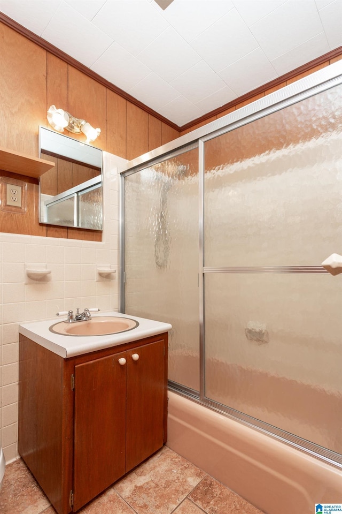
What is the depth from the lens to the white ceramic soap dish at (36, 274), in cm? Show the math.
Opposite edges: (25, 272), (51, 272)
Actual size across the line of sight: about 15.5 cm
Size in the image = 51 - 25 = 26 px
Focal length: about 260 px
Depth = focal length * actual size / size in the image = 260 * 15.5 / 26 = 155.0 cm
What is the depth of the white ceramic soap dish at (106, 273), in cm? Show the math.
Opposite edges: (96, 271), (116, 272)
Actual size across the line of sight: about 14.2 cm
Size in the image = sqrt((116 - 96)^2 + (272 - 271)^2) = 20 px
Depth = focal length * actual size / size in the image = 260 * 14.2 / 20 = 184.6 cm
